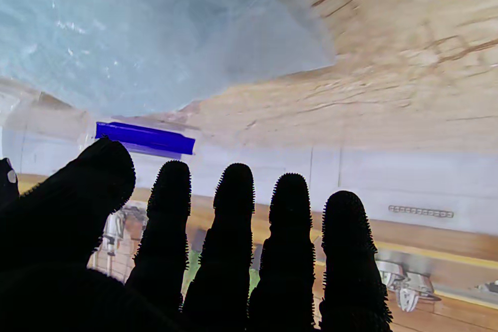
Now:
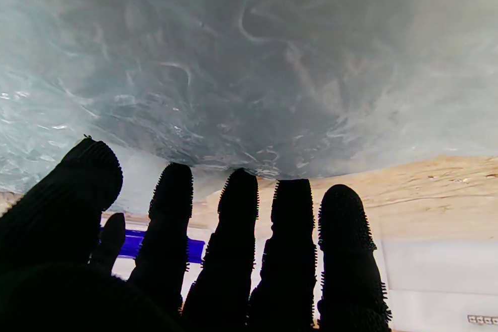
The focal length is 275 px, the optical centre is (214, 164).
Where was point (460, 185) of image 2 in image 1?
[351, 92]
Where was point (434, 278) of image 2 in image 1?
[371, 179]
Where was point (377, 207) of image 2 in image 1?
[311, 111]
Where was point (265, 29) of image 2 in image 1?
out of view
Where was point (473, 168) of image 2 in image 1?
[347, 78]
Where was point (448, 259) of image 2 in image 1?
[385, 165]
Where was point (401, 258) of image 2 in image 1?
[351, 163]
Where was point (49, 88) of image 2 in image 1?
[84, 14]
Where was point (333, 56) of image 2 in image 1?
[221, 6]
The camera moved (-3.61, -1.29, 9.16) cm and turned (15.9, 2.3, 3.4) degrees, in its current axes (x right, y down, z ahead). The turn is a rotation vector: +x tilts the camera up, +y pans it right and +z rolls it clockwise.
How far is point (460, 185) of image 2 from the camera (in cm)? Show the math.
In image 1: (351, 92)
Lens distortion: small
With the camera's turn undone = (351, 92) rotated by (-15.9, -2.3, -3.4) degrees = (331, 163)
Disparity in x = 331 - 460 = -129 px
Pixels from centre = 331 - 214 = 117 px
Depth = (focal length * move right - pixels from centre * move ahead) / disparity = (275 * (-3.61) - 117 * 9.16) / (-129) = (-992.75 - 1071.72) / (-129) = -2064.47 / (-129) = 16.0 cm
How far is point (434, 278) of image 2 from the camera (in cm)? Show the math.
In image 1: (371, 179)
Lens distortion: small
With the camera's turn undone = (371, 179) rotated by (-15.9, -2.3, -3.4) degrees = (367, 248)
Disparity in x = 367 - 434 = -67 px
Pixels from centre = 367 - 214 = 153 px
Depth = (focal length * move right - pixels from centre * move ahead) / disparity = (275 * (-3.61) - 153 * 9.16) / (-67) = (-992.75 - 1401.48) / (-67) = -2394.23 / (-67) = 35.7 cm
